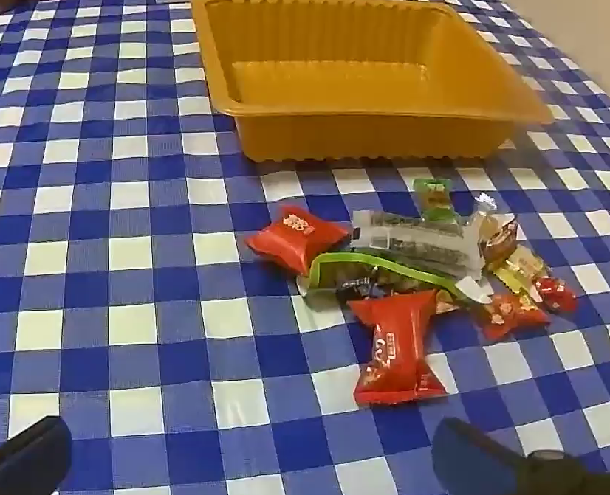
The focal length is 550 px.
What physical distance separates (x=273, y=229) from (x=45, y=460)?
0.240 metres

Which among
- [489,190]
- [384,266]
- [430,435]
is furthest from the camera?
[489,190]

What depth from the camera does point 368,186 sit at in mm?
414

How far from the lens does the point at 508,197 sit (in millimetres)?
432

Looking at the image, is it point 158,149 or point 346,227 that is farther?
point 158,149

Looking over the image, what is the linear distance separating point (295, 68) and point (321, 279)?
292 millimetres

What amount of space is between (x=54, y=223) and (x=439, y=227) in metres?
0.259

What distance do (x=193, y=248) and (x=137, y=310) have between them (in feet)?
0.194

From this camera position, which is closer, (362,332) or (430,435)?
(430,435)

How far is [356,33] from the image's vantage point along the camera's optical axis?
1.729 feet

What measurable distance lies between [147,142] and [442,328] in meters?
0.263

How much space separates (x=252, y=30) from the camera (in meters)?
0.501

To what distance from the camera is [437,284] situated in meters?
0.318

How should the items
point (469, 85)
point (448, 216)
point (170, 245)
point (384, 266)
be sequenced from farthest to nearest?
point (469, 85) → point (448, 216) → point (170, 245) → point (384, 266)

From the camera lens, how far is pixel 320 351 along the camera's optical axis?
310 millimetres

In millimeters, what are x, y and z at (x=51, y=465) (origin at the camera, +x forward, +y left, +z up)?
(105, 55, -48)

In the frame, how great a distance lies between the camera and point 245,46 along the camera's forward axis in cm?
50.9

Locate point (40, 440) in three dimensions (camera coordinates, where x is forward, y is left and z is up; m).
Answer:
(0.102, 0.056, -0.041)

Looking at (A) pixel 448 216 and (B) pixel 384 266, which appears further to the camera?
(A) pixel 448 216

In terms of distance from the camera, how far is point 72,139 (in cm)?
40.8

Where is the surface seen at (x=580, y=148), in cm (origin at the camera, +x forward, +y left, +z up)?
(51.0, -28.3, 10.4)

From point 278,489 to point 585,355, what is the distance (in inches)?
8.80

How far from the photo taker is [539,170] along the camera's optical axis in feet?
1.532
